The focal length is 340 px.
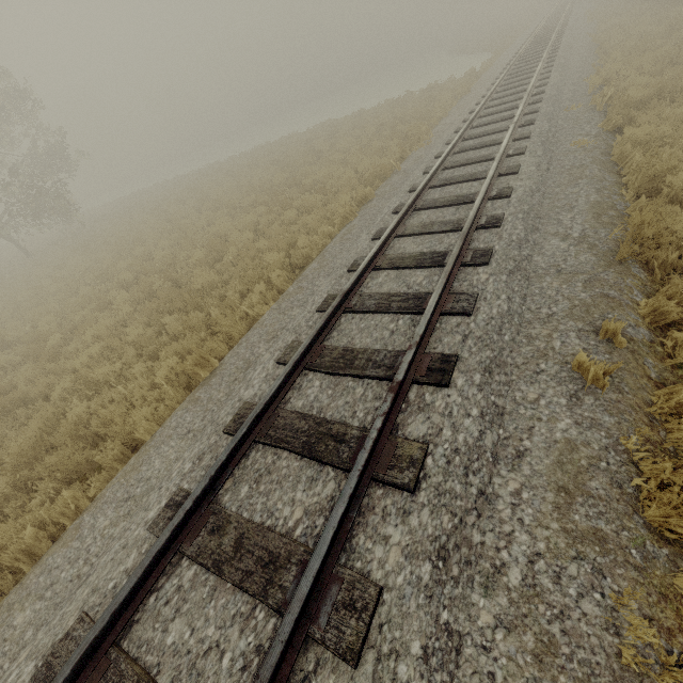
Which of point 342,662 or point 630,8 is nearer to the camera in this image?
point 342,662

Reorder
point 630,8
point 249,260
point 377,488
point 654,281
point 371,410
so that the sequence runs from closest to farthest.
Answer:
point 377,488
point 371,410
point 654,281
point 249,260
point 630,8

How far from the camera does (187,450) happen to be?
443 cm

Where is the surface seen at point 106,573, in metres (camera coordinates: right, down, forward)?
(-2.32, 2.29, 3.37)

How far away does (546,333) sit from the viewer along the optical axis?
402 cm

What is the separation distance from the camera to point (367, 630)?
2.34m

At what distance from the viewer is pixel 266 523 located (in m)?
3.22

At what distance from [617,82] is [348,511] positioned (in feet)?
48.4

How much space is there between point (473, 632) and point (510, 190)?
7.09m

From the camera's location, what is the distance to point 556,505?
8.86 feet

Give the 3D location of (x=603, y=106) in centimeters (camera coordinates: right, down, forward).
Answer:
(738, -663, 962)

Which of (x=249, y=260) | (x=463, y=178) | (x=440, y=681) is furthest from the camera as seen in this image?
(x=249, y=260)

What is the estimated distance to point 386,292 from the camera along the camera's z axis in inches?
213

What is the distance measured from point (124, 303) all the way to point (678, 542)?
11.7 meters

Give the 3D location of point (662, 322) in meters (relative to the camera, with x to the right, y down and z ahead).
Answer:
(3.72, -0.22, 3.96)

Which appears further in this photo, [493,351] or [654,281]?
[654,281]

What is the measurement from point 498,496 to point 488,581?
64 centimetres

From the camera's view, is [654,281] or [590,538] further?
[654,281]

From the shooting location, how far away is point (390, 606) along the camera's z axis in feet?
7.98

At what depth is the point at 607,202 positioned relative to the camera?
5.89 meters

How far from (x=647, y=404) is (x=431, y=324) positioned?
2.26 m
